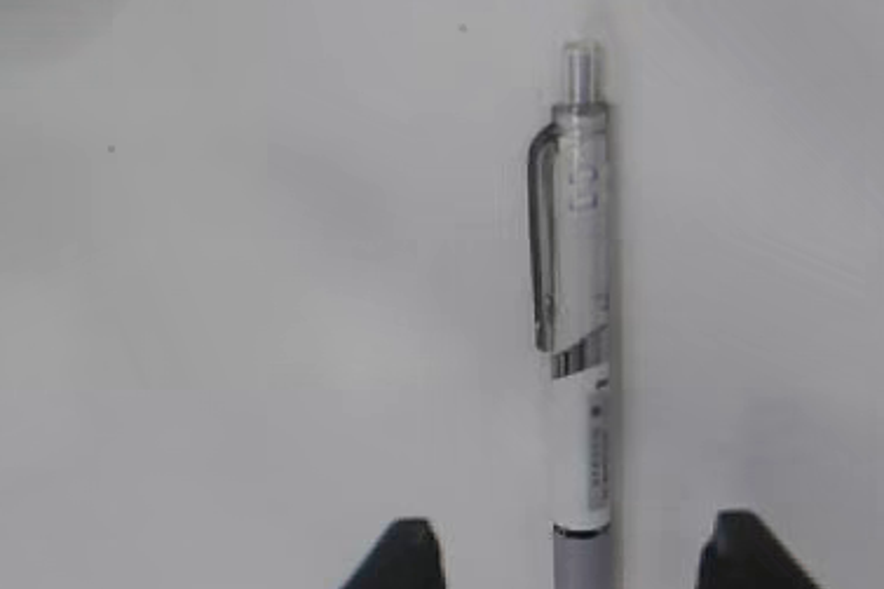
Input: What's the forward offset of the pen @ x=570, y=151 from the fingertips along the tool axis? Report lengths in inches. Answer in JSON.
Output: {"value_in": 4.1}
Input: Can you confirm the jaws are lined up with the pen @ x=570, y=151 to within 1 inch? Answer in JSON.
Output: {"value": true}
